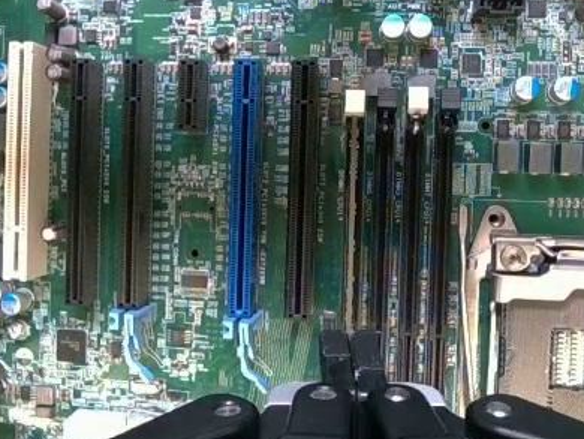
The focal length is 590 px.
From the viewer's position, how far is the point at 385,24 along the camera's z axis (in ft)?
0.644

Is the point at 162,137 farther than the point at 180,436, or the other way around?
the point at 162,137

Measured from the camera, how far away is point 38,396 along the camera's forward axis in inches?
8.99

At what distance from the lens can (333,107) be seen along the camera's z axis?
20.8 centimetres

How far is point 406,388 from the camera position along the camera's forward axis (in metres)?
0.119

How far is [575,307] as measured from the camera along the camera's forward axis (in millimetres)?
199

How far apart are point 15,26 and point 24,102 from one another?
3.6 centimetres

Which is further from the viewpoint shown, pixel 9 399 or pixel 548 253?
pixel 9 399

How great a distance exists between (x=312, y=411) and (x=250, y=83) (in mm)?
127

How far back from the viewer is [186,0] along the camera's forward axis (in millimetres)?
212

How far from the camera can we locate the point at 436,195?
0.203 m

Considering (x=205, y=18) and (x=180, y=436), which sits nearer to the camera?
(x=180, y=436)

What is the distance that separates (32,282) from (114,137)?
6.4 cm

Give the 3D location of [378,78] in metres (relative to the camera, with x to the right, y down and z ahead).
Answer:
(0.030, -0.049, 0.202)

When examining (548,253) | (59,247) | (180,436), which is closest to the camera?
(180,436)

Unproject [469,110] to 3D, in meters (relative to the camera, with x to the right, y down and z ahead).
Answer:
(0.062, -0.038, 0.202)

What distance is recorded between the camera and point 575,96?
196 millimetres

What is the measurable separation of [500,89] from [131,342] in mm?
156

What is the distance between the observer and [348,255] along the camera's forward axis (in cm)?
20.8

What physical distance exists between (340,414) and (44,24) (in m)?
0.187

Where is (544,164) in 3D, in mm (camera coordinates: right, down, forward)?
(84, -19, 195)

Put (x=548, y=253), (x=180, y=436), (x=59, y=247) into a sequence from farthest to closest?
(x=59, y=247) > (x=548, y=253) > (x=180, y=436)

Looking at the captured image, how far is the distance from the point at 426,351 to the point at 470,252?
0.038 meters
